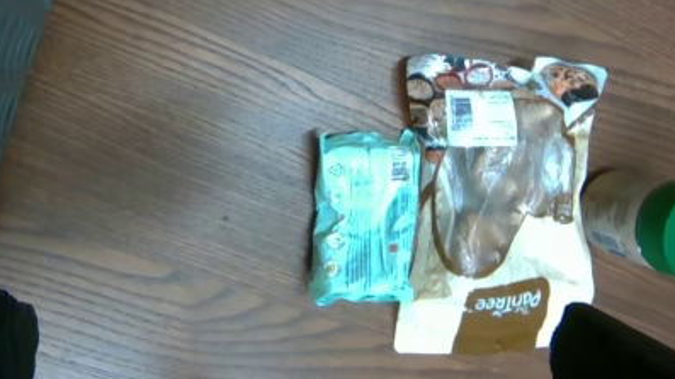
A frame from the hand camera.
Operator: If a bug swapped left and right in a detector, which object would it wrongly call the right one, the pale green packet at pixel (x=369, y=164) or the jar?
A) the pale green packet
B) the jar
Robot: A
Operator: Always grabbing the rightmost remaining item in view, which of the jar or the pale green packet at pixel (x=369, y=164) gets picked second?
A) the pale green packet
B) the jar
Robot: A
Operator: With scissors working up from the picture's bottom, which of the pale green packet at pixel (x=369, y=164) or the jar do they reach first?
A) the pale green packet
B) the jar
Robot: B
